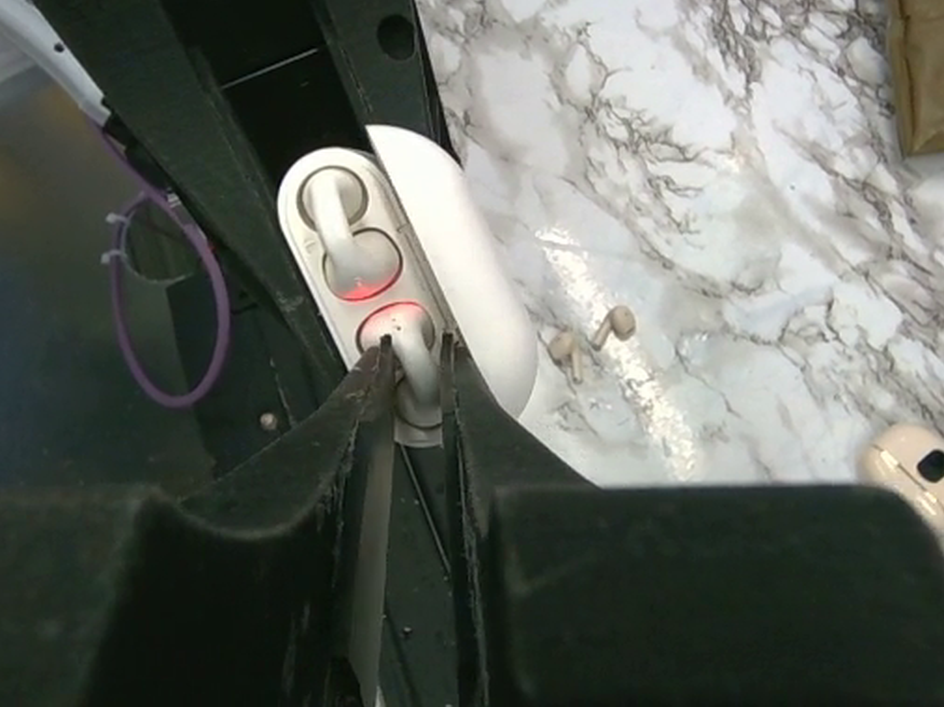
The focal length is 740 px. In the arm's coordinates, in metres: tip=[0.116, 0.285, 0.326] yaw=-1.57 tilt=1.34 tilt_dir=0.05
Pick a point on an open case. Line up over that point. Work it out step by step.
Open case: pixel (463, 252)
Where the gripper would land: (419, 361)
Gap right in the picture ≈ 0.013 m
Gap up in the picture ≈ 0.015 m
Picture right, in the arm's axes = (cos(yaw), sin(yaw)) = (cos(-1.57), sin(-1.57)) = (0.001, -1.000)
Picture up, in the arm's axes = (-sin(yaw), cos(yaw)) = (1.000, 0.001)
Move = gap right × picture right + gap up × picture up = 0.013 × (0.001, -1.000) + 0.015 × (1.000, 0.001) = (0.015, -0.013) m
New position = tip + move = (0.116, 0.285) + (0.015, -0.013) = (0.131, 0.272) m
Length of the move = √(0.015² + (-0.013)²) = 0.01985 m
Lined up already (within 0.02 m)? 0.01985 < 0.02, so yes
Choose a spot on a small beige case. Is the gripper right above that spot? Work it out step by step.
Small beige case: pixel (920, 478)
Where the gripper would land: (419, 361)
Gap right in the picture ≈ 0.195 m
Gap up in the picture ≈ 0.019 m, ignoring height (the point only appears below the landing spot because of the viewpoint)
Picture right, in the arm's axes = (cos(yaw), sin(yaw)) = (cos(-1.57), sin(-1.57)) = (0.001, -1.000)
Picture up, in the arm's axes = (-sin(yaw), cos(yaw)) = (1.000, 0.001)
Move = gap right × picture right + gap up × picture up = 0.195 × (0.001, -1.000) + 0.019 × (1.000, 0.001) = (0.019, -0.195) m
New position = tip + move = (0.116, 0.285) + (0.019, -0.195) = (0.135, 0.090) m
Length of the move = √(0.019² + (-0.195)²) = 0.196 m
Lined up (within 0.02 m)? 0.196 ≥ 0.02, so no
